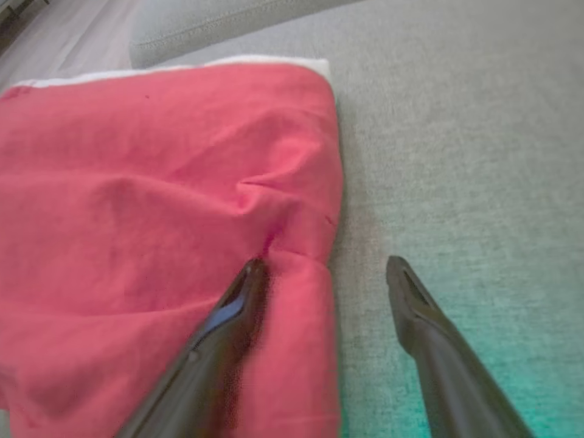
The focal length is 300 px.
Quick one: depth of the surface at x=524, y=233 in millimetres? It's roughly 102 mm from the lens.
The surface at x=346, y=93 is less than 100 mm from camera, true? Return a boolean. false
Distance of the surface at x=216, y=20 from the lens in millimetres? About 413 mm from the camera.
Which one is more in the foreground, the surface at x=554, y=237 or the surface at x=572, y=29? The surface at x=554, y=237 is closer.
